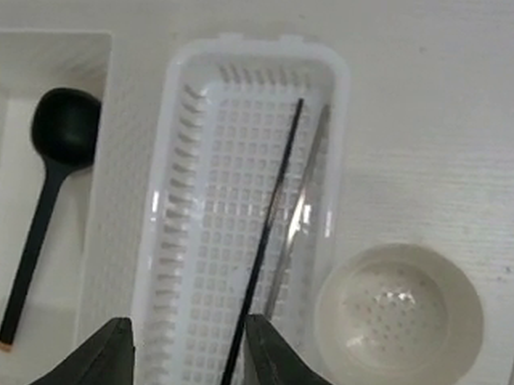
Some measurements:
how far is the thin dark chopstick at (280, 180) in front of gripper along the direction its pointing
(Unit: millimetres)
roughly 197 millimetres
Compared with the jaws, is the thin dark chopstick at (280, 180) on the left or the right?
right
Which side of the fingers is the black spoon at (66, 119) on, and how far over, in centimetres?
left 7.8 centimetres
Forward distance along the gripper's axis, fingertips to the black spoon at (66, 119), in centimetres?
roughly 21.6 centimetres
